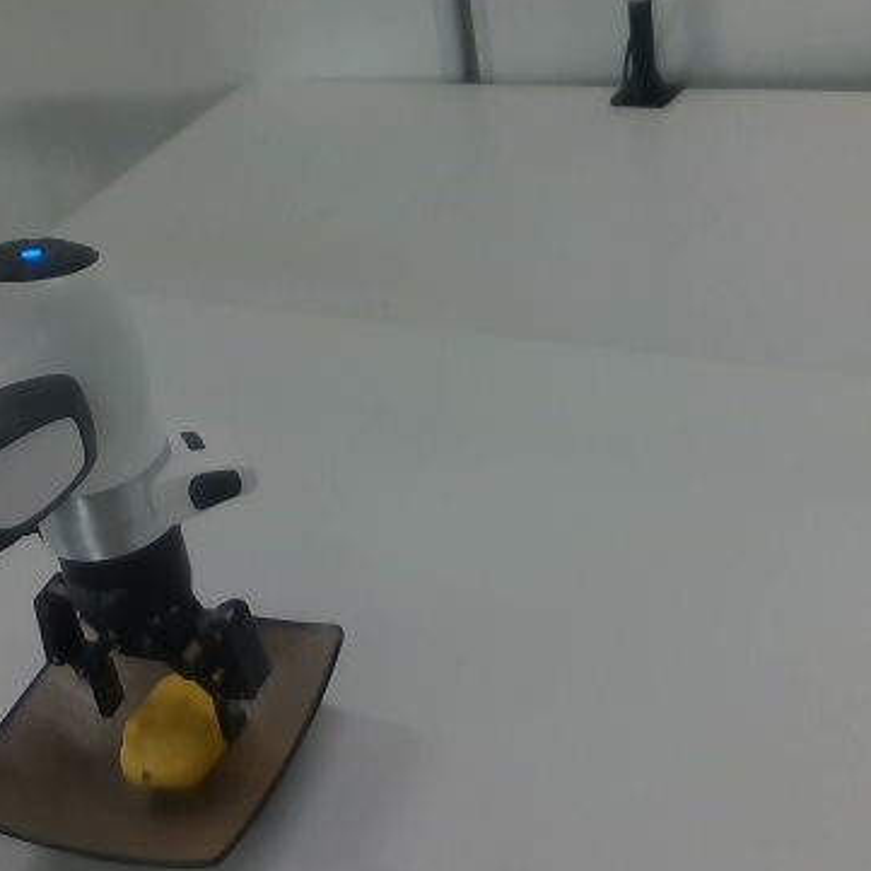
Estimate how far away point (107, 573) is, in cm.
83.8
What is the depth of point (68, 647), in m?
0.947
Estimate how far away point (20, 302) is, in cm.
73.5
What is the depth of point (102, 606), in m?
0.855
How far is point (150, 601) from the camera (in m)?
0.857
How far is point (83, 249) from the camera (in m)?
0.766
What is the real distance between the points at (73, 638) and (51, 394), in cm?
26.9
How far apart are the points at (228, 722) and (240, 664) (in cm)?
5.9
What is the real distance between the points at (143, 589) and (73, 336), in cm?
17.5
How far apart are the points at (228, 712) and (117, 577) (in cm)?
13.3
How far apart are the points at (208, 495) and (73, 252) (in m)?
0.168
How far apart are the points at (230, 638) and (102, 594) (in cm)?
8.0
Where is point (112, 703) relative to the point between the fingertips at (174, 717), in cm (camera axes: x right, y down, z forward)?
-4.3, -0.7, 1.1
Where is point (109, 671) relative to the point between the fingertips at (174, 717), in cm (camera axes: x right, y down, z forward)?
-4.3, -2.9, 0.5
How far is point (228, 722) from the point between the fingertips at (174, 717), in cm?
5.3
